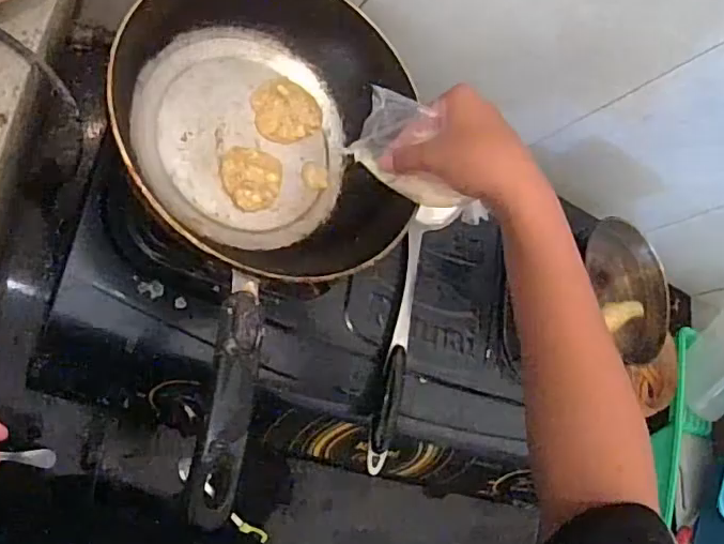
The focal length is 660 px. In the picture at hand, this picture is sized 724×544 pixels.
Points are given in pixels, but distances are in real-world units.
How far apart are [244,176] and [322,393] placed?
0.716 ft

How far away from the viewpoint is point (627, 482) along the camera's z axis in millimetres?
402

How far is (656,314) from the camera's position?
78.1 cm

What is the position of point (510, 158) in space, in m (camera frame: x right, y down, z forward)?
(0.105, -0.078, 0.449)

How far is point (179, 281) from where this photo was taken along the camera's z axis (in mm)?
539

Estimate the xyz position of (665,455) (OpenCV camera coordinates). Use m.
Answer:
(0.488, 0.269, 0.928)

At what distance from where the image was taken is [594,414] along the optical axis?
1.330ft

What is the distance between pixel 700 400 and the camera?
3.234 ft

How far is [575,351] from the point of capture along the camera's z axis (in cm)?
41.1

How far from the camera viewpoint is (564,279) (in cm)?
42.2

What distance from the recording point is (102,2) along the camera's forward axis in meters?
0.641

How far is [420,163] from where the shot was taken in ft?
1.652

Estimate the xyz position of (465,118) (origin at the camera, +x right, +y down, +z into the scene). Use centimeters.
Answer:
(7.9, -11.2, 47.6)
